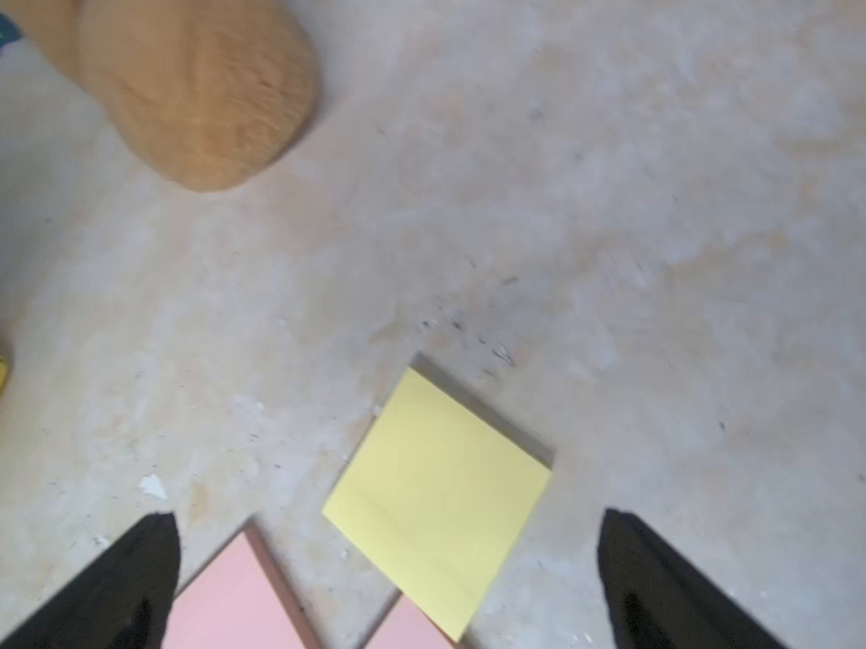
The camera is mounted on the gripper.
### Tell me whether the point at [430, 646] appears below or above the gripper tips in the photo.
below

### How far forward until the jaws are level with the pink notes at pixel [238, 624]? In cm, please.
6.9 cm

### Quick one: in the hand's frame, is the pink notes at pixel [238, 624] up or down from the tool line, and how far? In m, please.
0.157 m down

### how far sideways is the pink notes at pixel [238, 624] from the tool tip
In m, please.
0.069 m left

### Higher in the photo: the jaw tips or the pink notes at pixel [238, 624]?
the jaw tips

